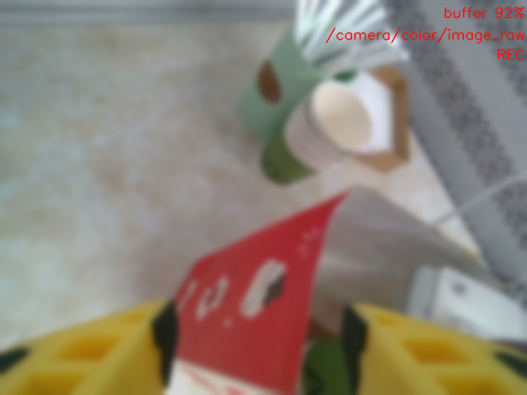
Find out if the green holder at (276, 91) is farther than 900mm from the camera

no

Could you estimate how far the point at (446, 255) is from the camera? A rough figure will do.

213mm

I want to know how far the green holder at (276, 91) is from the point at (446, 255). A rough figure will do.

291mm

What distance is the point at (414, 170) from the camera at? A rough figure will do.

669mm

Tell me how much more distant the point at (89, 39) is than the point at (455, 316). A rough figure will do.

265mm

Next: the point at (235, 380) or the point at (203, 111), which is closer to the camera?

the point at (235, 380)

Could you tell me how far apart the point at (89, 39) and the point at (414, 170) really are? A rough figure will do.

619mm

